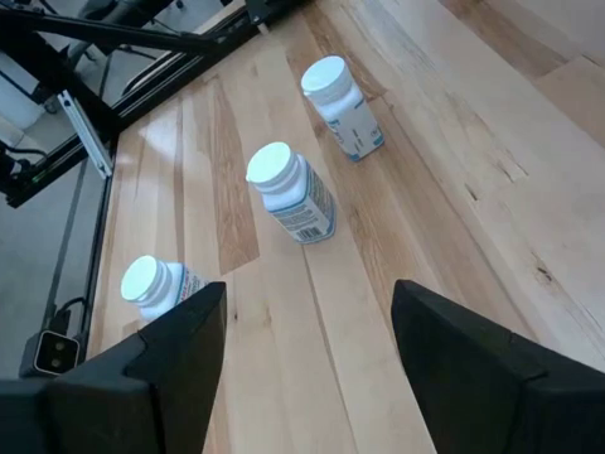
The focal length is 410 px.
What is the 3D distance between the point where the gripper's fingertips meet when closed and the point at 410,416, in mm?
185

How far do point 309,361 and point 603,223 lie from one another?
8.26 inches

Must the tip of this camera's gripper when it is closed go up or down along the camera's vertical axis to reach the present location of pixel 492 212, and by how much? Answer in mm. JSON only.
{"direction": "up", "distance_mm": 30}

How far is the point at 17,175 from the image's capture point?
74.6 centimetres

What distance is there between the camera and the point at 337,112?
0.345 meters

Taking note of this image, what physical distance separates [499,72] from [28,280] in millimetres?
2726

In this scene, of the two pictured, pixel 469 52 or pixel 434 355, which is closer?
pixel 434 355

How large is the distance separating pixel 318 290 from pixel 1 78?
436.1 centimetres

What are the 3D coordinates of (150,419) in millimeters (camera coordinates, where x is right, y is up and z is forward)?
(-22, -28, 56)

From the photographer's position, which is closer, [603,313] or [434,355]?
[434,355]

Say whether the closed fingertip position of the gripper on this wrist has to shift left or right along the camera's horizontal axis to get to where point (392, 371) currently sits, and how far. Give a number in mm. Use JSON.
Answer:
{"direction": "right", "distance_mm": 57}

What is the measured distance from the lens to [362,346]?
29.1 centimetres

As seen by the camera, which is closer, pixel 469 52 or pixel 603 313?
pixel 603 313

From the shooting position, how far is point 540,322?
0.815ft

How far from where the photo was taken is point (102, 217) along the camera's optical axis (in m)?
0.582

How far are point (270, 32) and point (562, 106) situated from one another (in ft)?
1.469

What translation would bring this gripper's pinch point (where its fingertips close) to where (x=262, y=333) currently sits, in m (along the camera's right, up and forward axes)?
(-0.036, -0.069, 0.228)

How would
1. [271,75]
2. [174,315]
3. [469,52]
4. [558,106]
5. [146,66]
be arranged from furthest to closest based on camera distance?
[146,66], [271,75], [469,52], [558,106], [174,315]

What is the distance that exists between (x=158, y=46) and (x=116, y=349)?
0.666 metres

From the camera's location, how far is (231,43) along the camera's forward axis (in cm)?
64.6

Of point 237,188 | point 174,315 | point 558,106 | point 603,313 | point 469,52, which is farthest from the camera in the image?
point 237,188

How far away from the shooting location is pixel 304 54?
21.25 inches

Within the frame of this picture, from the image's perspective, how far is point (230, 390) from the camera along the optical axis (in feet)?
1.060

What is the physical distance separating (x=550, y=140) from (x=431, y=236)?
0.354 ft

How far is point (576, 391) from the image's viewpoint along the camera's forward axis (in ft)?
0.171

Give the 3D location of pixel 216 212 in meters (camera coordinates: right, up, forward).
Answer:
(-0.098, 0.016, 0.454)

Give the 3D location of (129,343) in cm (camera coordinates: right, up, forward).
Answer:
(-3.0, -2.0, 6.8)
